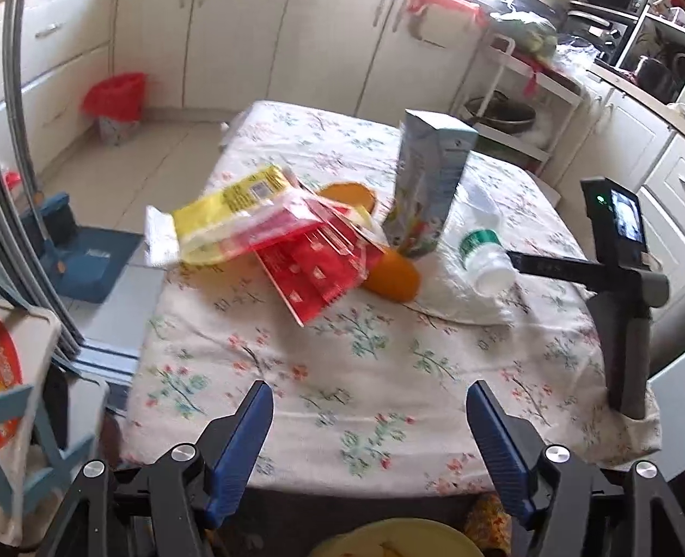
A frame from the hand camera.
Quick one: depth of the table at x=370, y=381? No need to be exact. Say it as you would aloud.
Answer: twenty centimetres
Quick one: the spot at x=597, y=477 nearer the lens than the upright blue carton at x=433, y=180?
Answer: yes
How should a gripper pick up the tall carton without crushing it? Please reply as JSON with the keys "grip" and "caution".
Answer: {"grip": "Close the jaws gently on two opposite sides around the middle and lift straight up", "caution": "Use light force, since the sides may dent and it could be open or full"}
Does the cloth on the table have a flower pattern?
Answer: Yes, it does.
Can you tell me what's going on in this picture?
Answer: A black gripper reaches toward a table with a flowered cloth in a kitchen, where colorful packets, a tall carton and a clear plastic bottle are gathered.
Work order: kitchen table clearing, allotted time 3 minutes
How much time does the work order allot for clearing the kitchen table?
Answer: 3 minutes
